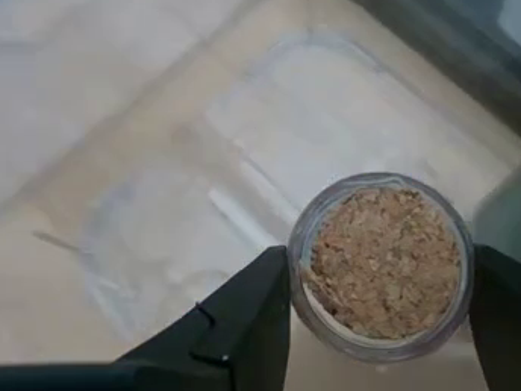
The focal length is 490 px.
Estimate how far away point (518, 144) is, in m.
0.196
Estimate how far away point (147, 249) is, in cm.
18.4
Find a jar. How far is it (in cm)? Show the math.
Pixel: (373, 350)
Edge pixels: (380, 173), (380, 362)
Size in pixels = 362 − 173 = 189 px
Physical size ≈ 3.6 cm
Depth = focal length × physical size ÷ size in pixels = 490 × 3.6 ÷ 189 = 9.3 cm
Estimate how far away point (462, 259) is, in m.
0.094
